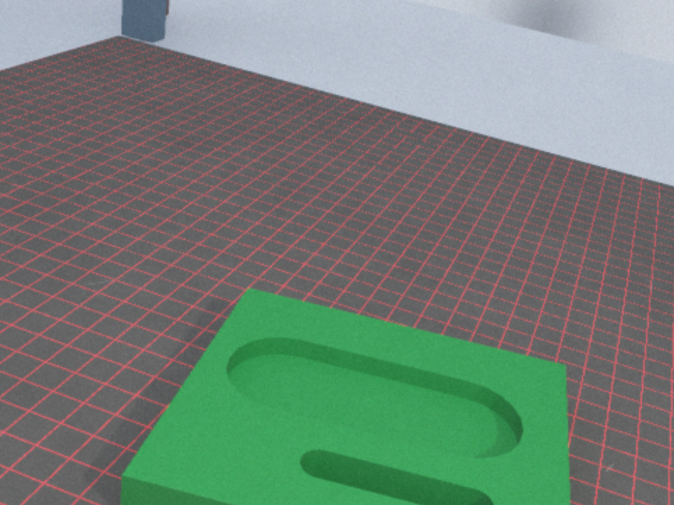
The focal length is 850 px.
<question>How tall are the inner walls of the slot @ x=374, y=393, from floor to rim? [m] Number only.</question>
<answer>0.01</answer>
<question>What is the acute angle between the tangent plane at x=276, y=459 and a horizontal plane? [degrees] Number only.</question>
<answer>0</answer>
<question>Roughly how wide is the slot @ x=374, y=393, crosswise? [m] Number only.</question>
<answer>0.05</answer>
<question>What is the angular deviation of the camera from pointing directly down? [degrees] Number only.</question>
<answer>62</answer>
